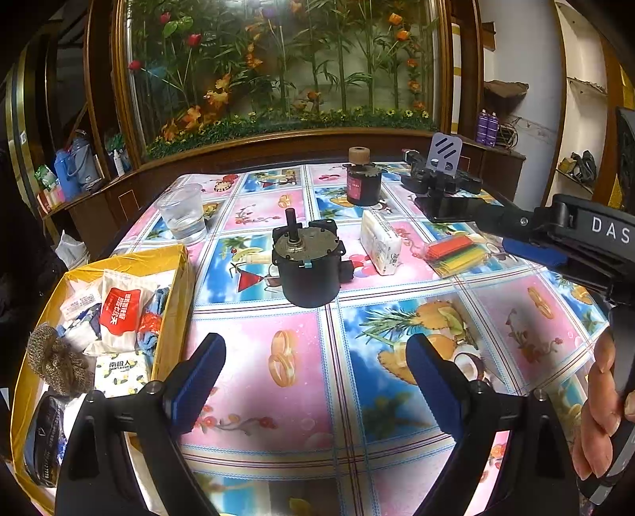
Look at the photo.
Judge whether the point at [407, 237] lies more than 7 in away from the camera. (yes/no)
yes
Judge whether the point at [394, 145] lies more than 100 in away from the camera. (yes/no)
no
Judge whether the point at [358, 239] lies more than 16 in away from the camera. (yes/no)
no
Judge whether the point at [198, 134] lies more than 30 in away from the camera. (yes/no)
yes
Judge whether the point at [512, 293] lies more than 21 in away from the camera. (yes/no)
no
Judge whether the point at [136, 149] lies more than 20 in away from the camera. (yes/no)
yes
